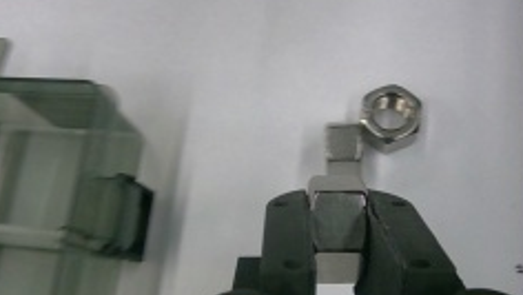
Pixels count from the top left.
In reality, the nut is 0.8in wide.
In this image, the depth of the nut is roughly 7.0in.
